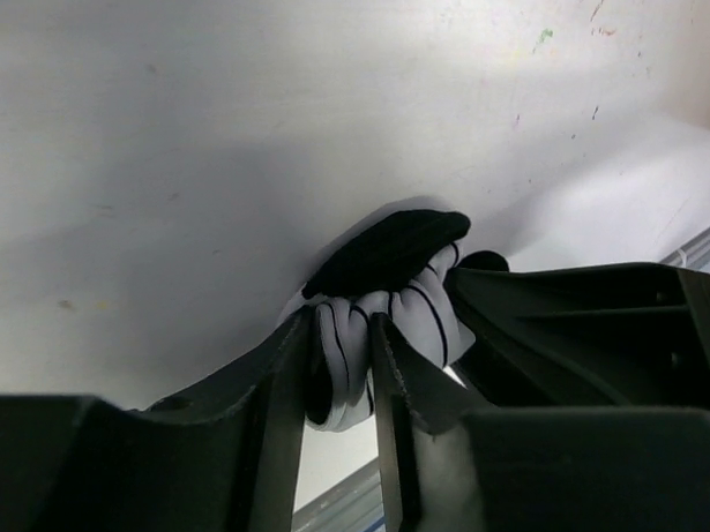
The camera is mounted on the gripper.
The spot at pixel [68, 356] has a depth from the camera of 10.8 centimeters.
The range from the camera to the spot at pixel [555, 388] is 12.3 centimeters.
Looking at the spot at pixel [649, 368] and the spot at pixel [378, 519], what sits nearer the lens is the spot at pixel [649, 368].
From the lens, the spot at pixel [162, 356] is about 12.6 centimeters away.
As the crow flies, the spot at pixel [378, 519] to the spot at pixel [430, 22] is 29.4 centimeters.
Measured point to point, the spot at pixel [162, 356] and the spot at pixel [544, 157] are 17.3 centimeters apart.
